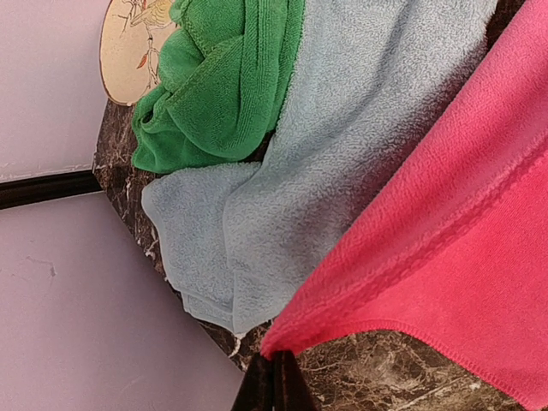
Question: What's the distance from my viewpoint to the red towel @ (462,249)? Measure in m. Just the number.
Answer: 0.130

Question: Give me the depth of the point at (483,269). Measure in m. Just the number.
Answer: 0.128

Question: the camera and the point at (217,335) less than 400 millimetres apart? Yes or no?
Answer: Yes.

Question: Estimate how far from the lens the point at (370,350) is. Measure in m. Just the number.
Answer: 0.197

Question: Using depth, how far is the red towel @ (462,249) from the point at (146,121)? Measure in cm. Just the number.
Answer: 26.7

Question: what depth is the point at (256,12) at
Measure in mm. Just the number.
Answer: 150

